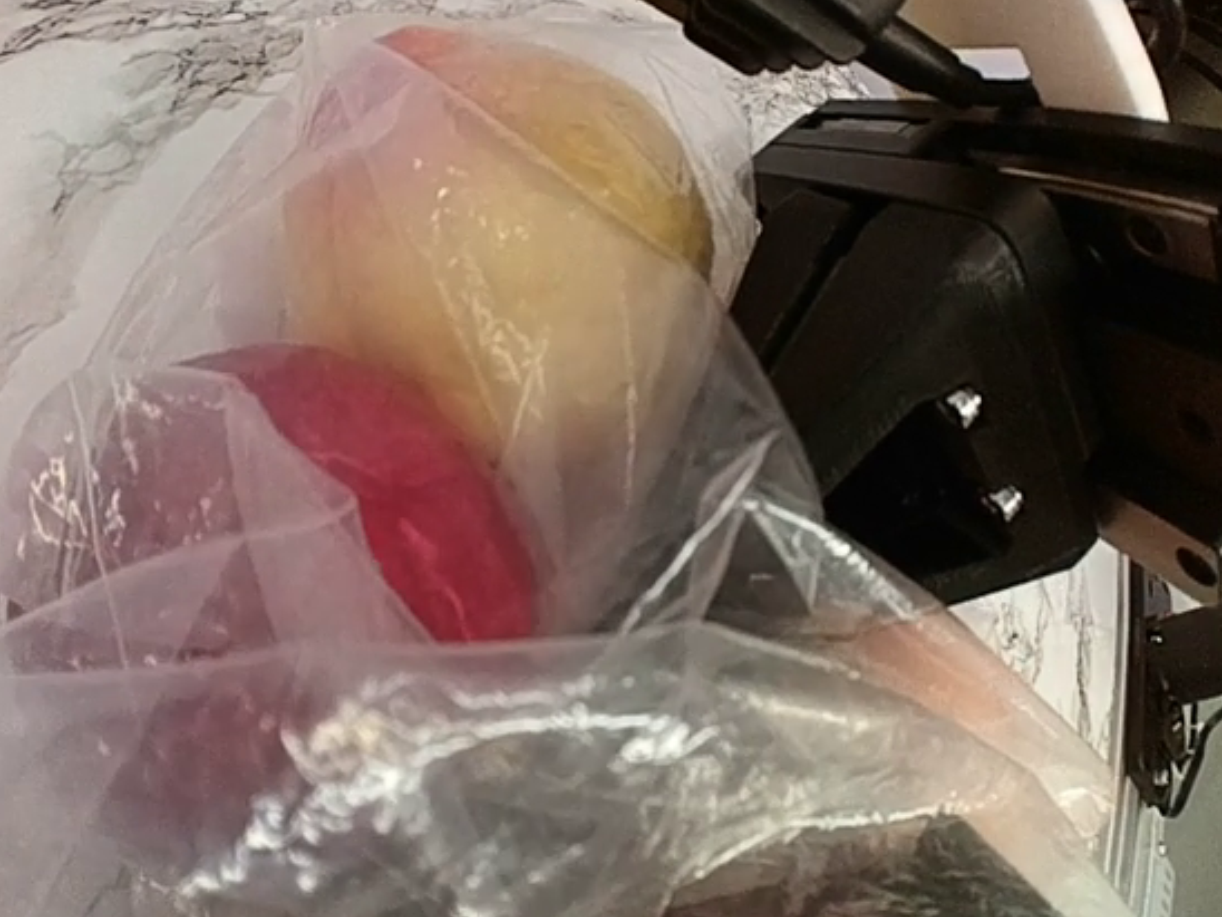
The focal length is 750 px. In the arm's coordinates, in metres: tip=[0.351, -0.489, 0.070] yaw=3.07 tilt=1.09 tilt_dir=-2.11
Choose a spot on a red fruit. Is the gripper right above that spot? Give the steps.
Red fruit: pixel (364, 512)
Going straight down, the gripper lands at: (493, 837)
Offset right in the image: about -0.050 m
Offset up in the image: about 0.038 m
Image right, in the arm's axes = (cos(yaw), sin(yaw)) = (cos(3.07), sin(3.07)) = (-0.997, 0.072)
Image up, in the arm's axes = (-sin(yaw), cos(yaw)) = (-0.072, -0.997)
Move = offset right * image right + offset up * image up = -0.050 * (-0.997, 0.072) + 0.038 * (-0.072, -0.997) = (0.047, -0.041) m
Goal = tip + move = (0.351, -0.489) + (0.047, -0.041) = (0.398, -0.530) m
Distance to move = sqrt(0.047^2 + (-0.041)^2) = 0.062 m
Lined up (within 0.02 m)? 0.062 >= 0.02, so no
